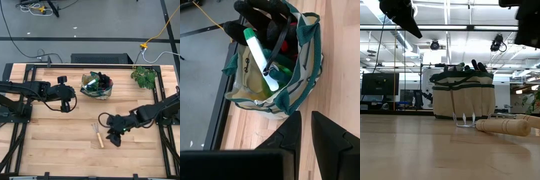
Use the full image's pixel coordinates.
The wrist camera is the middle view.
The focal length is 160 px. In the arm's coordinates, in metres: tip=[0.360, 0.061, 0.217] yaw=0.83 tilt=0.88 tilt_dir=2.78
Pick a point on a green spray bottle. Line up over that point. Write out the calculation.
Green spray bottle: at (257, 55)
Going straight down, the gripper lands at: (348, 150)
Offset right in the picture ≈ -0.079 m
Offset up in the picture ≈ 0.108 m
Picture right, in the arm's axes = (cos(yaw), sin(yaw)) = (cos(0.83), sin(0.83)) = (0.675, 0.738)
Picture up, in the arm's axes = (-sin(yaw), cos(yaw)) = (-0.738, 0.675)
Move = offset right × picture right + offset up × picture up = -0.079 × (0.675, 0.738) + 0.108 × (-0.738, 0.675) = (-0.133, 0.015) m
Target = tip + move = (0.360, 0.061) + (-0.133, 0.015) = (0.227, 0.076) m
Distance to move = √((-0.133)² + 0.015²) = 0.134 m
Already lined up (within 0.02 m)? 0.134 ≥ 0.02, so no
